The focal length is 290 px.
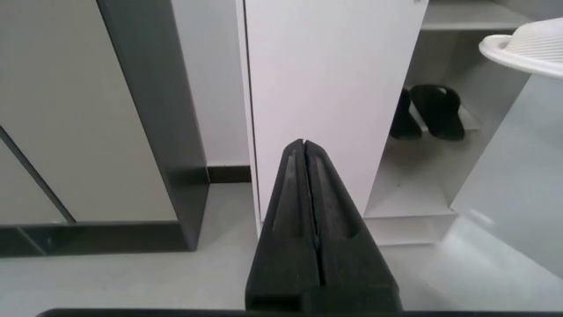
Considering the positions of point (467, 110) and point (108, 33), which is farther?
point (467, 110)

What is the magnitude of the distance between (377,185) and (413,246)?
19.7 centimetres

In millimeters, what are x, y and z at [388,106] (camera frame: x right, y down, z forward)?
(173, -89, 461)

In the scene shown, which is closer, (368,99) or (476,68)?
(368,99)

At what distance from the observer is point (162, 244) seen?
2.295 ft

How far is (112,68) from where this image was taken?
0.408 metres

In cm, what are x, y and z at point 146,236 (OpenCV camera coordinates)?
(-32.0, 17.6, 67.6)

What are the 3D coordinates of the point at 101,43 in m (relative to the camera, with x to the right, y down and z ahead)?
(-0.244, -0.161, 0.385)

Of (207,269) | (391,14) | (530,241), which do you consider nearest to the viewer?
(391,14)

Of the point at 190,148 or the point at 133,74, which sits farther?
the point at 190,148

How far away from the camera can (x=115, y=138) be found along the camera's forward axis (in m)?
0.486

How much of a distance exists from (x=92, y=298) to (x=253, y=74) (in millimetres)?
624

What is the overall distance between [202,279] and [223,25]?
57.7cm

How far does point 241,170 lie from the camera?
886 millimetres

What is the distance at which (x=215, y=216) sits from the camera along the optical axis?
81.1 centimetres

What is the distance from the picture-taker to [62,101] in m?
0.439

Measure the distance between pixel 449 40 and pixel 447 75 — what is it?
78 mm

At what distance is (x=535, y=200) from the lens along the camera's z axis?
1.713 feet

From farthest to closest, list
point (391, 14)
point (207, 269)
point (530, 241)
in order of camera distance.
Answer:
point (207, 269) > point (530, 241) > point (391, 14)

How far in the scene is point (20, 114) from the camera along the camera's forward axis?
45.2cm

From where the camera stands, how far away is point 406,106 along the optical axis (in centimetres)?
59.9

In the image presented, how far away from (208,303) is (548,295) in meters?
0.792

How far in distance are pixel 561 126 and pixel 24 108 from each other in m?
0.851
